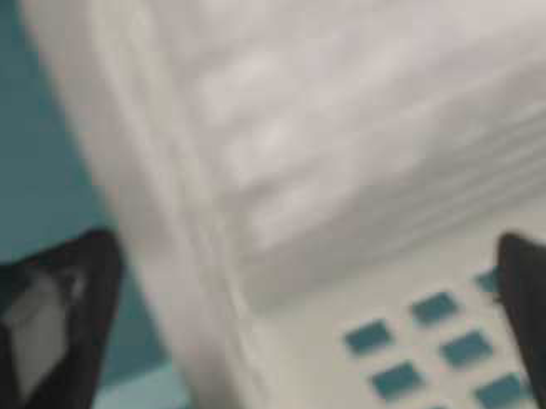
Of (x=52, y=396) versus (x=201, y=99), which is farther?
(x=201, y=99)

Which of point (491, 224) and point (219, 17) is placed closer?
point (219, 17)

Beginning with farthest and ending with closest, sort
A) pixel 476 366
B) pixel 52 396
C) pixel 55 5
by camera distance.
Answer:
pixel 476 366 > pixel 52 396 > pixel 55 5

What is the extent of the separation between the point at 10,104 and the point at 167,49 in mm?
32

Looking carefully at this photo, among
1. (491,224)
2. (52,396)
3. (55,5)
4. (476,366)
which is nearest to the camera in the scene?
(55,5)

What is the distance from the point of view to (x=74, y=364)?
0.481 ft

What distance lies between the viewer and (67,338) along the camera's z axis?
0.456 ft

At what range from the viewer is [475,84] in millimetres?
234

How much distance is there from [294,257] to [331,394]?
0.04 meters

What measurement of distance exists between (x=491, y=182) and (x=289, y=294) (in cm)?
5.4

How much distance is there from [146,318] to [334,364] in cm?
4.5

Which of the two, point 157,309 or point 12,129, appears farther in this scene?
point 12,129

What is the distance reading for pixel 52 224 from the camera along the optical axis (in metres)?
0.22

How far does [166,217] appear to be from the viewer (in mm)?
94

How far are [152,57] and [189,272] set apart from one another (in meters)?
0.12

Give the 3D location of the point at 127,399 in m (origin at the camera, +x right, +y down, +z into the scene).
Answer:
(-0.033, 0.045, 0.246)

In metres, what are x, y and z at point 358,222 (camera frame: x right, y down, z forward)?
(0.019, 0.004, 0.240)

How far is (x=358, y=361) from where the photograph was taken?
0.22 meters

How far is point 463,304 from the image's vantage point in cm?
22.8

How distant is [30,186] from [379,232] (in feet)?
0.26

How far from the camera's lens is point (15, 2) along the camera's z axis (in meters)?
0.20

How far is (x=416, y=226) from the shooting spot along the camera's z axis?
0.801ft

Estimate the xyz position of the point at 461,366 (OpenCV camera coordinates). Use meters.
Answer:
(0.039, 0.034, 0.218)
